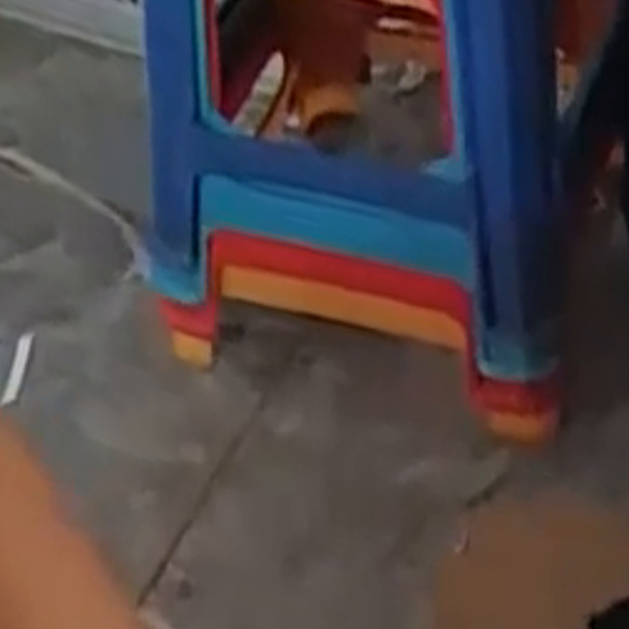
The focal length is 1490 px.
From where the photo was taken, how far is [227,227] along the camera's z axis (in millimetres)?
1135

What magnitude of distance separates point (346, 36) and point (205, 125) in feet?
1.261

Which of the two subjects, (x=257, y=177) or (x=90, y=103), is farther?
(x=90, y=103)

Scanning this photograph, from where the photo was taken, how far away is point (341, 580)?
1248 millimetres

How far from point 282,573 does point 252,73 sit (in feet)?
1.701

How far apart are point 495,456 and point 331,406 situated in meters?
0.146

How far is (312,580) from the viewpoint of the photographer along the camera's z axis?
126.1 cm

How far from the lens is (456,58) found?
1.049 m

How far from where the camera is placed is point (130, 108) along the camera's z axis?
1602 millimetres

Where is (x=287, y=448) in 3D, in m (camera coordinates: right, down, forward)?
(-0.022, 0.112, 1.261)

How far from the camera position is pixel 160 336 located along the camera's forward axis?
1283 millimetres

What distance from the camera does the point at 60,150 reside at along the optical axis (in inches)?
66.83

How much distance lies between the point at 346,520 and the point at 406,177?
30.9 centimetres

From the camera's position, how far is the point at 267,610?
1.276m

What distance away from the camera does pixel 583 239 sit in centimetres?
129.6

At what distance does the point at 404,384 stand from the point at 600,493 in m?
0.177

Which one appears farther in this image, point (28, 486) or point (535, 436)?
point (535, 436)

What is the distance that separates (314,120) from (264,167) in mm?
462

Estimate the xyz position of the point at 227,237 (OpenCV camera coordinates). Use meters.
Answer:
(-0.066, -0.059, 1.137)

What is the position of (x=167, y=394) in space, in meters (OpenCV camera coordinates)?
(-0.121, 0.066, 1.263)

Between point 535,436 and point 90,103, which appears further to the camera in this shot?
point 90,103

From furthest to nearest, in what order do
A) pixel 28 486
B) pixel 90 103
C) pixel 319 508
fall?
pixel 90 103 > pixel 319 508 > pixel 28 486

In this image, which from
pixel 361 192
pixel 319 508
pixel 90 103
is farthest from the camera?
pixel 90 103
